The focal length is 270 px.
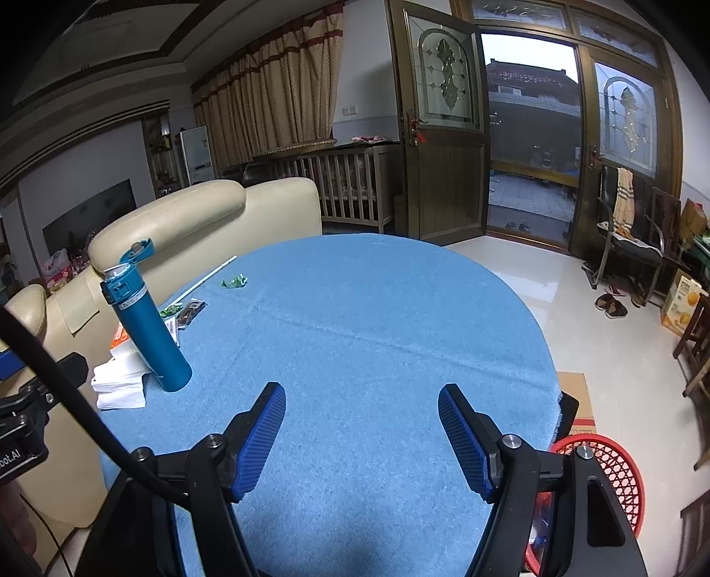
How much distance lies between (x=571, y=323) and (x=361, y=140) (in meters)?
2.094

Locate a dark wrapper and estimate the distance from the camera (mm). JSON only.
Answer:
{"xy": [191, 309], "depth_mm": 572}

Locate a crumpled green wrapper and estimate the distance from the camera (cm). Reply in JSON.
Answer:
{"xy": [233, 281], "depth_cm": 65.5}

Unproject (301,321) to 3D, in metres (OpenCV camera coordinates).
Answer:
(-0.105, 0.017, 0.498)

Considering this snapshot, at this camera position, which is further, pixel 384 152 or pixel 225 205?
pixel 384 152

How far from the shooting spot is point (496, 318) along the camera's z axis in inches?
17.95

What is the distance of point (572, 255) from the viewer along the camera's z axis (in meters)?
2.054

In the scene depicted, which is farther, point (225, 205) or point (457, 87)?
point (457, 87)

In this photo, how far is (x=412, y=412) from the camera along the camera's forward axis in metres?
0.326

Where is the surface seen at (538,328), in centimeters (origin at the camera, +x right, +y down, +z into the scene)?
(32.9, 2.9, 41.8)

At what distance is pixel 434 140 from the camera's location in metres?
1.662

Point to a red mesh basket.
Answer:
(617, 470)

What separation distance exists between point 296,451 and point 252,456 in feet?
0.817

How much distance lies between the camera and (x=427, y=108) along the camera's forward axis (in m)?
1.531

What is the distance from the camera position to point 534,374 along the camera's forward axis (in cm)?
34.0

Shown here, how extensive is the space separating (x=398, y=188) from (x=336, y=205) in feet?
1.930

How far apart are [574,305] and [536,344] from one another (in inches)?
62.55

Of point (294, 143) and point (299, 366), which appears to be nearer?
point (299, 366)

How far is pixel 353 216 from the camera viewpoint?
234.6 centimetres

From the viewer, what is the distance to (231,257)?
2.652 feet
